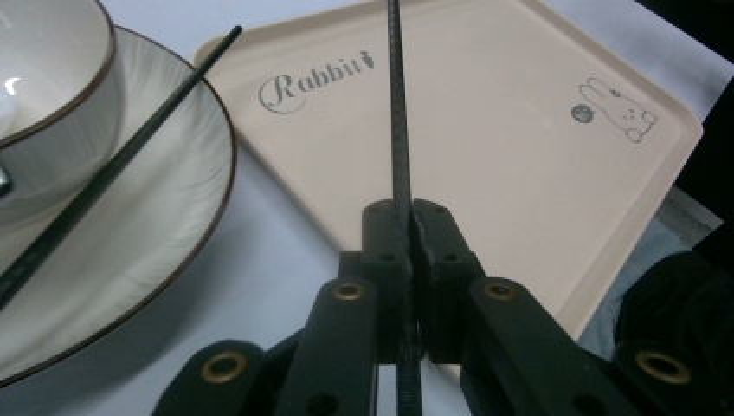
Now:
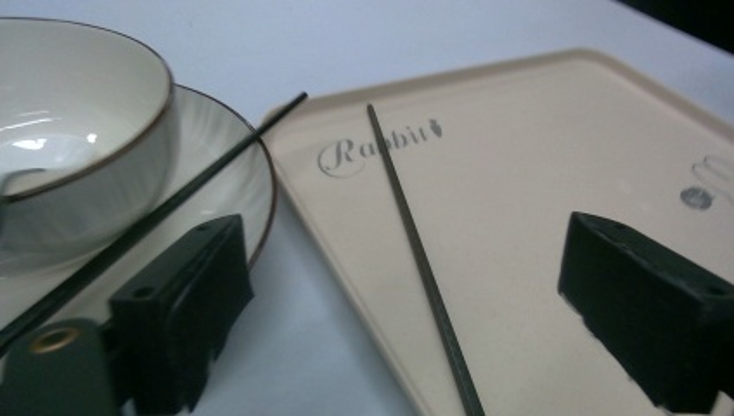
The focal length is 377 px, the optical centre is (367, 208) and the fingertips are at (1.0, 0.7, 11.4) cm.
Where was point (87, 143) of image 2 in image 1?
[8, 95]
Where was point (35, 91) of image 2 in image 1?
out of view
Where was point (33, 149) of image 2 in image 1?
out of view
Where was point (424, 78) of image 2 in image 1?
[351, 8]
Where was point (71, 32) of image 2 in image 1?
out of view
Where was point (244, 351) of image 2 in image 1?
[228, 279]
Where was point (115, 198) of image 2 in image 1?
[83, 146]
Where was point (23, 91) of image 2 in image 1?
out of view
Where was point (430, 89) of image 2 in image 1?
[356, 19]
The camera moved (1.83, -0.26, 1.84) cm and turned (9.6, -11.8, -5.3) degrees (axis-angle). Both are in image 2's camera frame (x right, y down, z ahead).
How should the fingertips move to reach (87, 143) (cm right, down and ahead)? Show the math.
Match in image 1: (8, 95)
Lens distortion: small
Without the rotation = (8, 95) rotated by (-9.6, 11.8, 5.3) degrees = (149, 149)
Disparity in x = 149 - 87 = 62 px
Pixels from centre = 149 - 367 = -218 px
Depth = (focal length * move right - pixels from centre * move ahead) / disparity = (377 * 1.83 - (-218) * 1.84) / 62 = (689.91 - (-401.12)) / 62 = 1091.03 / 62 = 17.6 cm
Right of the camera = (x - centre x) * depth / focal length = (87 - 367) * 17.6 / 377 = -13.1 cm
Down from the camera = (y - centre y) * depth / focal length = (143 - 208) * 17.6 / 377 = -3.0 cm
From the fingertips = (right, down, depth) - fingertips = (-13.1, -3.0, 17.6) - (1.0, 0.7, 11.4) = (-14.1, -3.7, 6.2) cm
Between the fingers? no
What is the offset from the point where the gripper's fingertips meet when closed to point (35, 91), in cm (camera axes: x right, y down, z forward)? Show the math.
Match in image 1: out of view, so can't triangulate
Depth by eye ≈ 16.6 cm
Right of the camera ≈ -14.8 cm
Down from the camera ≈ -5.2 cm
From the fingertips = (right, down, depth) - fingertips = (-14.8, -5.2, 16.6) - (1.0, 0.7, 11.4) = (-15.8, -5.9, 5.2) cm
Between the fingers? no
